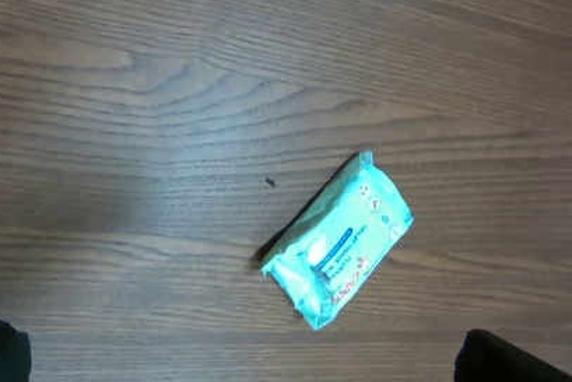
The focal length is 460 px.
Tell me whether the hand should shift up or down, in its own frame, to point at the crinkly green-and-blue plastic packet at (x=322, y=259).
Down.
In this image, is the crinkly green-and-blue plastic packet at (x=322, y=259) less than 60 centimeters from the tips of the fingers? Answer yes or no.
Yes.
